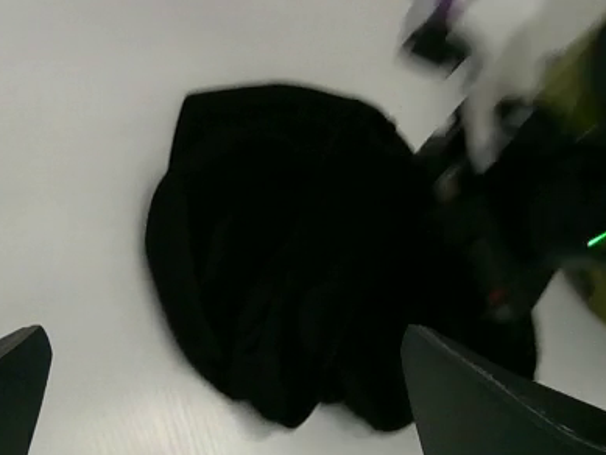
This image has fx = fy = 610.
Which is further into the scene, the surface at x=380, y=119 or the surface at x=341, y=243? Answer: The surface at x=380, y=119.
how far away is the surface at x=153, y=164 from the camera in this shot
In inches, please. Answer: 16.4 inches.
What's the additional depth of the surface at x=560, y=278 compared with the surface at x=30, y=70 (inches)? Answer: 3.9 inches.
How far is the surface at x=47, y=447 from the surface at x=380, y=119 (inches)? Answer: 13.2 inches.
What distance separates the surface at x=558, y=41 from the camera (inches)? Answer: 25.1 inches.
